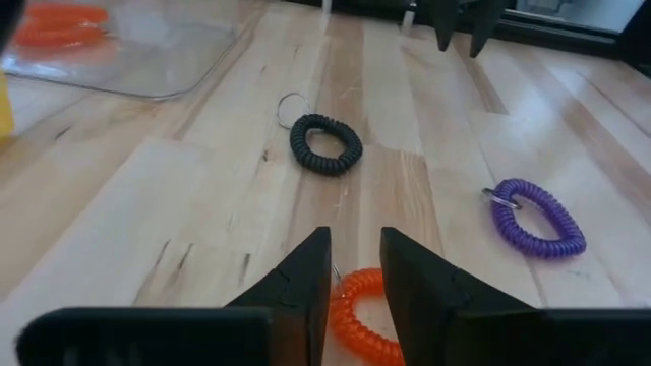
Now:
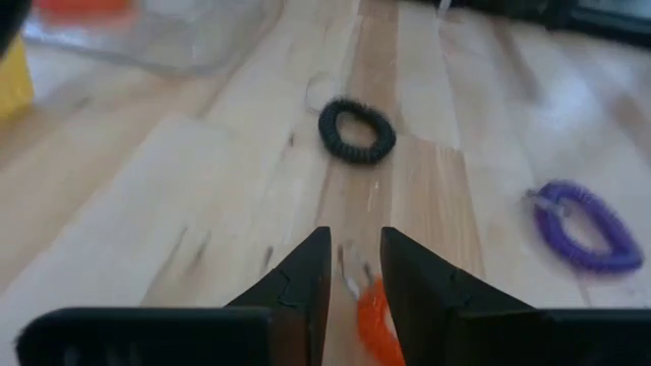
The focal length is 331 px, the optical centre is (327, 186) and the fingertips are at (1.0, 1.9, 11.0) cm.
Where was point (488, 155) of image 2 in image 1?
[449, 159]
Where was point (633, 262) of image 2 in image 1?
[577, 247]
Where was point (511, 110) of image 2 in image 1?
[470, 117]
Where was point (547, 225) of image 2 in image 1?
[502, 219]
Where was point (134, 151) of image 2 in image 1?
[115, 174]
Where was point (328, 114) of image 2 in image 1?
[298, 129]
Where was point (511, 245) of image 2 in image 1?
[469, 239]
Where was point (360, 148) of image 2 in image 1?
[329, 159]
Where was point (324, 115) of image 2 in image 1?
[295, 130]
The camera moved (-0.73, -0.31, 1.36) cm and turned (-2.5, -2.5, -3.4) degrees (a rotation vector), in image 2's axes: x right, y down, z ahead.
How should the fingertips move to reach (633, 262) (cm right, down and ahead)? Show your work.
In image 1: (577, 247)
Lens distortion: small
Corrected for the turn = (577, 247) rotated by (2.5, 2.5, 3.4) degrees = (594, 250)
Parallax in x = 594 - 633 = -39 px
Pixels from centre = 594 - 327 = 267 px
Depth = (focal length * move right - pixels from centre * move ahead) / parallax = (331 * (-0.73) - 267 * 1.36) / (-39) = (-241.63 - 363.12) / (-39) = -604.75 / (-39) = 15.5 cm
Right of the camera ≈ 14.5 cm
Down from the camera ≈ 3.6 cm
Offset = (right, down, depth) - fingertips = (14.5, 3.6, 15.5) - (1.0, 1.9, 11.0) = (13.5, 1.7, 4.5) cm
If I closed now, would that point be between the fingertips? no
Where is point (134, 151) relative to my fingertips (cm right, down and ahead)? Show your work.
In image 1: (115, 174)
Lens distortion: small
Corrected for the turn = (115, 174) rotated by (2.5, 2.5, 3.4) degrees = (136, 148)
Parallax in y = 148 - 151 = -3 px, too small to triangulate
Estimated depth ≈ 16.2 cm
Right of the camera ≈ -9.6 cm
Down from the camera ≈ -1.7 cm
Offset = (right, down, depth) - fingertips = (-9.6, -1.7, 16.2) - (1.0, 1.9, 11.0) = (-10.6, -3.6, 5.2) cm
If I closed now, would that point be between the fingertips? no
